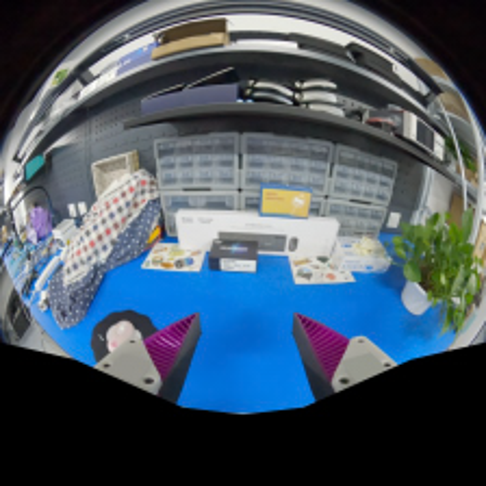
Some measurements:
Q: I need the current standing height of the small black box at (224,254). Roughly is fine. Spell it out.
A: Six centimetres.
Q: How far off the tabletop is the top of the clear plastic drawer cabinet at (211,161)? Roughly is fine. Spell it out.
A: Thirty-seven centimetres.
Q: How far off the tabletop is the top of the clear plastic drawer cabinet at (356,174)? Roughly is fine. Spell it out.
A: Thirty-seven centimetres.
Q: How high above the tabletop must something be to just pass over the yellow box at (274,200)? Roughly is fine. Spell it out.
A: Twenty-three centimetres.
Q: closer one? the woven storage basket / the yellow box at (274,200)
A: The yellow box.
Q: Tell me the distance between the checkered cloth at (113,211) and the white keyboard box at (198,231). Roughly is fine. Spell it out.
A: Thirty-one centimetres.
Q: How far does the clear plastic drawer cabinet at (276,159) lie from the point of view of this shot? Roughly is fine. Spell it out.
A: Fifty-three centimetres.
